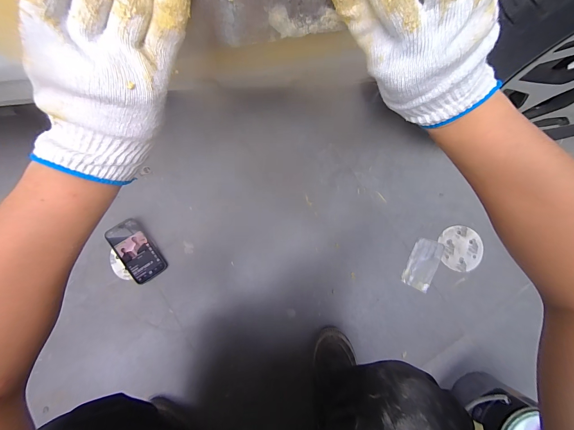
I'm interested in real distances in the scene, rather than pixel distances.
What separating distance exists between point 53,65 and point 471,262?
86.3cm

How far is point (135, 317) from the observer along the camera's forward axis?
67.8 cm

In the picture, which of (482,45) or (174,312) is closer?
(482,45)

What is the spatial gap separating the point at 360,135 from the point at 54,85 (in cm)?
66.1

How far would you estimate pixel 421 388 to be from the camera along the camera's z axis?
10.63 inches

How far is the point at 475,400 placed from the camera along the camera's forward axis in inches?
22.63

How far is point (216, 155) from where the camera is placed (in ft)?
2.415

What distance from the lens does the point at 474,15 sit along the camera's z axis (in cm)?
17.3

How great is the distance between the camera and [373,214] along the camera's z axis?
71.9 cm

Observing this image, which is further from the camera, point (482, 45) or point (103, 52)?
point (482, 45)

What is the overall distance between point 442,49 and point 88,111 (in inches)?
10.19

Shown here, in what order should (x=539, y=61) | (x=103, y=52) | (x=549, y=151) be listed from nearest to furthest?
(x=103, y=52)
(x=549, y=151)
(x=539, y=61)

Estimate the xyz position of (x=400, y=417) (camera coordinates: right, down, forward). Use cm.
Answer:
(10.9, 19.4, 24.8)

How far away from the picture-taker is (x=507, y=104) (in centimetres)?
22.7

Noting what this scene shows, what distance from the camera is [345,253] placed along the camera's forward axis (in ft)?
2.324

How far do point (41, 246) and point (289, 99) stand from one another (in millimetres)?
633

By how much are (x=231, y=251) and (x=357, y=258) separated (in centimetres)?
34.6

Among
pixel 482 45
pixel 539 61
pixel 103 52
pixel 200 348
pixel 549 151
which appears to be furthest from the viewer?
pixel 200 348

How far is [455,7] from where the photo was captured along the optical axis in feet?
0.550

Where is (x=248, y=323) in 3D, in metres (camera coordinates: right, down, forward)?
(-0.102, 0.285, 0.678)

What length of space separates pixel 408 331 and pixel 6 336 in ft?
2.434

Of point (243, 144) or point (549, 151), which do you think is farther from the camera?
point (243, 144)

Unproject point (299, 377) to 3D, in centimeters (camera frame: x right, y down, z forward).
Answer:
(3.0, 40.3, 63.8)
